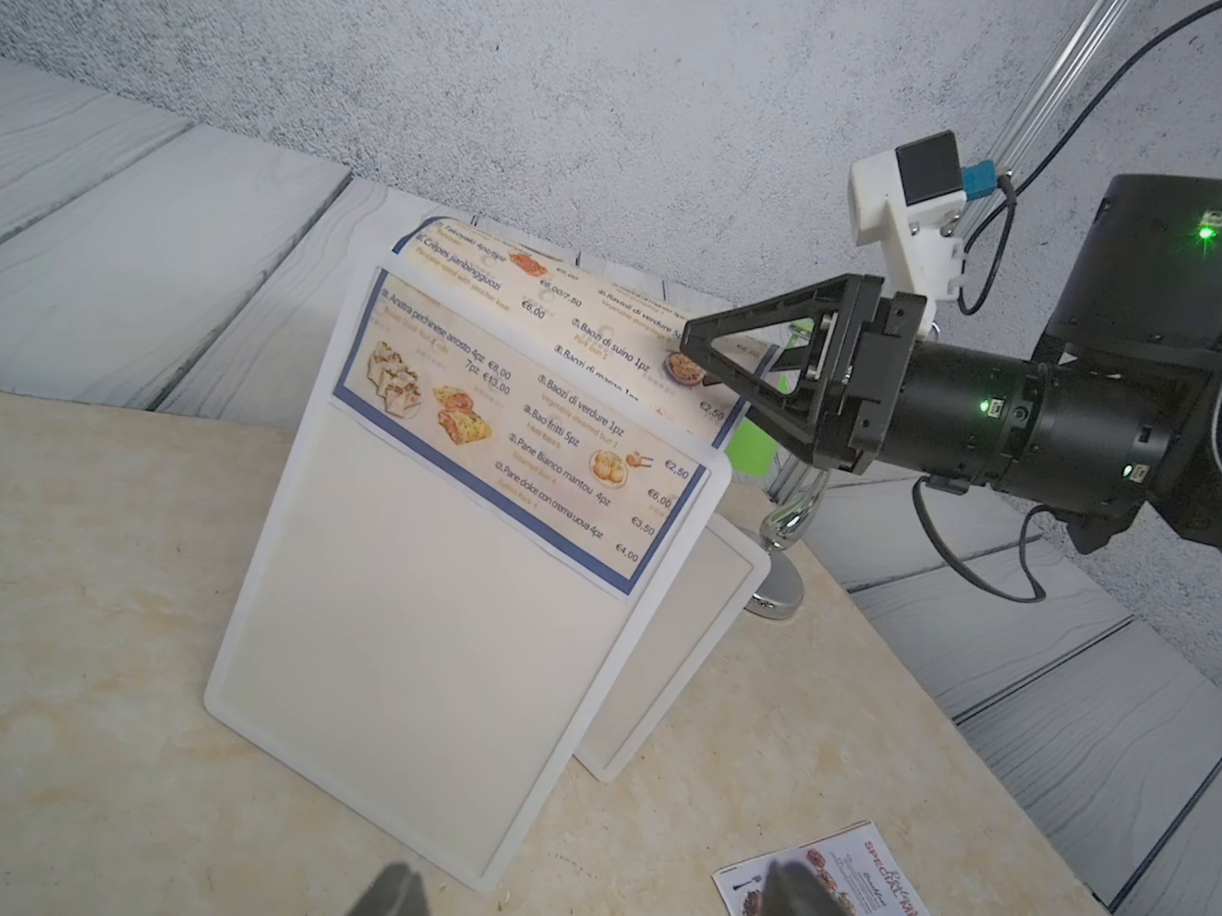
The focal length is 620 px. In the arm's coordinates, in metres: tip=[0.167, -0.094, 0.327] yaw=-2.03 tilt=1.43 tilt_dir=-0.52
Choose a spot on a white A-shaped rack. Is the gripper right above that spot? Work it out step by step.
White A-shaped rack: at (416, 635)
Where the gripper would land: below the image
Error right in the image ~ -0.023 m
Error up in the image ~ 0.211 m
Image right, in the arm's axes = (cos(yaw), sin(yaw)) = (cos(-2.03), sin(-2.03)) = (-0.443, -0.896)
Image up, in the arm's axes = (-sin(yaw), cos(yaw)) = (0.896, -0.443)
Move = error right * image right + error up * image up = -0.023 * (-0.443, -0.896) + 0.211 * (0.896, -0.443) = (0.199, -0.073) m
New position = tip + move = (0.167, -0.094) + (0.199, -0.073) = (0.366, -0.167) m
Distance to move = sqrt(0.199**2 + (-0.073)**2) = 0.212 m
Lined up (within 0.02 m)? 0.212 >= 0.02, so no
